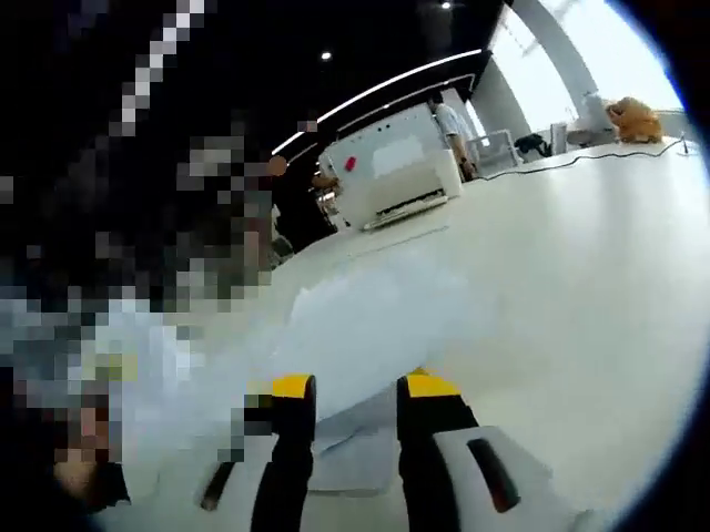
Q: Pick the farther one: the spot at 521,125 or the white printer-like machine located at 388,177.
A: The spot at 521,125, by depth.
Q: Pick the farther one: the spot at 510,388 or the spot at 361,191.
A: The spot at 361,191, by depth.
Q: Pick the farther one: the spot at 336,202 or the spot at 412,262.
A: The spot at 336,202, by depth.
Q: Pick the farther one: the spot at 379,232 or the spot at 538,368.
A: The spot at 379,232, by depth.
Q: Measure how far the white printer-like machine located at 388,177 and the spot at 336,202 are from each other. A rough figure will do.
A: About 19 cm apart.
